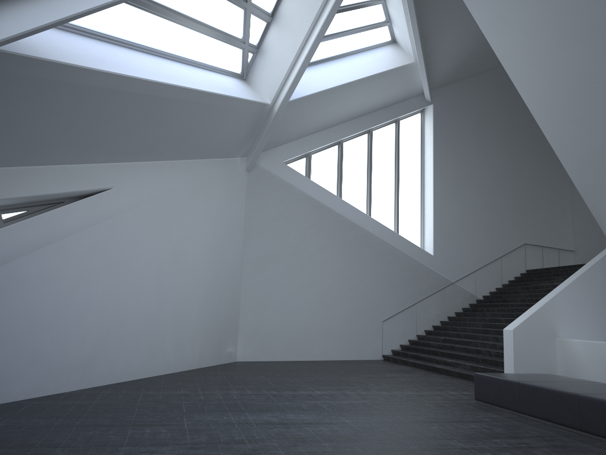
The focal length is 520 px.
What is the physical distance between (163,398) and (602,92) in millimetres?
10261

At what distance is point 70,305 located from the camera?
28.8 ft

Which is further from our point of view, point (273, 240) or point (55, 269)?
point (273, 240)

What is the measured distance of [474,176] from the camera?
20.9 metres

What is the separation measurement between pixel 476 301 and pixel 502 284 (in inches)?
66.6

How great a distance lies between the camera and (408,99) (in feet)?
64.3

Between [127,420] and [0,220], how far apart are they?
3.91 m

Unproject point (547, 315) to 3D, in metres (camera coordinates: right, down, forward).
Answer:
(5.66, 2.03, 12.15)

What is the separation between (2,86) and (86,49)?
6.03 ft

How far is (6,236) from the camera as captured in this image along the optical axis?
25.2 ft

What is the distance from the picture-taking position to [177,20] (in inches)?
402

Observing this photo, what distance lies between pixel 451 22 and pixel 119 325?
13587 mm

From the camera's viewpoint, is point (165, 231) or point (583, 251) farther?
point (583, 251)

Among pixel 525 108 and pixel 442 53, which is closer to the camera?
pixel 442 53

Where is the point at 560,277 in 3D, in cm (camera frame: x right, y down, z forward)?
(900, 175, 1837)

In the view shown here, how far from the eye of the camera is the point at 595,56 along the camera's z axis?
10108mm

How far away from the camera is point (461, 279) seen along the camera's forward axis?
65.2ft

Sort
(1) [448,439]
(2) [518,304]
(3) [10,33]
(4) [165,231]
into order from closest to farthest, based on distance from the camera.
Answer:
(3) [10,33] < (1) [448,439] < (4) [165,231] < (2) [518,304]

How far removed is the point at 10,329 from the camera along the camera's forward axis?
7.62 metres

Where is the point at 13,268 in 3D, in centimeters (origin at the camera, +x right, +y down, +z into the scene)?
(-423, 60, 769)

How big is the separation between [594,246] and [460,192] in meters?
7.10

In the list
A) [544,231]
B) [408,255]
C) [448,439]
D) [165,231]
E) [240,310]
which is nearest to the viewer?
[448,439]

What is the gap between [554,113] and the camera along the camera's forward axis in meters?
12.4
